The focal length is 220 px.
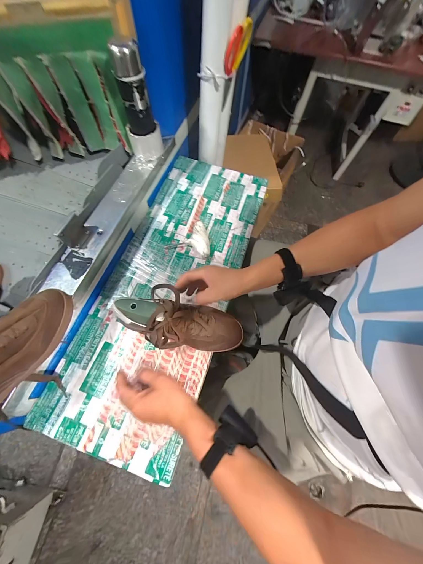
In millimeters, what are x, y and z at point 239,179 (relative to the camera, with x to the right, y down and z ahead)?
(93, -339, 718)

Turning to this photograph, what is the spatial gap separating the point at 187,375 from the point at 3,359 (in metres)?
0.324

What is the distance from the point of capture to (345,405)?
0.320 meters

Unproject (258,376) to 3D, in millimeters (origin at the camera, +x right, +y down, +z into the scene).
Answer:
(103, 209, 480)

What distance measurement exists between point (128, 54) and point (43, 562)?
1.675m

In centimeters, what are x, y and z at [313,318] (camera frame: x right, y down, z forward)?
(18.7, 6.7, 39.8)

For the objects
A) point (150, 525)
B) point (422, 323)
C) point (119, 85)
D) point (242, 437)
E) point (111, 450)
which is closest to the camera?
point (422, 323)

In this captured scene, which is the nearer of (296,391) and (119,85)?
(296,391)

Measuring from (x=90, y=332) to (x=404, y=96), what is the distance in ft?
6.087

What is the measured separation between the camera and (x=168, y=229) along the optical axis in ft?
2.090

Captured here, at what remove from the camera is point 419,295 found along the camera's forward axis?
21.1 cm

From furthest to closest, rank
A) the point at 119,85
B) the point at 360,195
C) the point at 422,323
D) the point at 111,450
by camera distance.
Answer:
the point at 360,195 > the point at 119,85 > the point at 111,450 > the point at 422,323

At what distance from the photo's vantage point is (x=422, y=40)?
1.098 m

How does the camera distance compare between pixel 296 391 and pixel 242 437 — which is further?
pixel 296 391

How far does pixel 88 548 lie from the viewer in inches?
34.12

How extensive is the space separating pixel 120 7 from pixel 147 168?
0.292m

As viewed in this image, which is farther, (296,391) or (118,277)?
(118,277)

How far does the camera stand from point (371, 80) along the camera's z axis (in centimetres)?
111.0

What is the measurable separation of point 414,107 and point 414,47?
26.2 centimetres

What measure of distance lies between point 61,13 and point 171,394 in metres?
0.775

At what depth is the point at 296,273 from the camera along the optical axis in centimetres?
44.1

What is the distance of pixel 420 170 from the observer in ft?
5.341

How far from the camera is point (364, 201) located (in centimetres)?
159.8
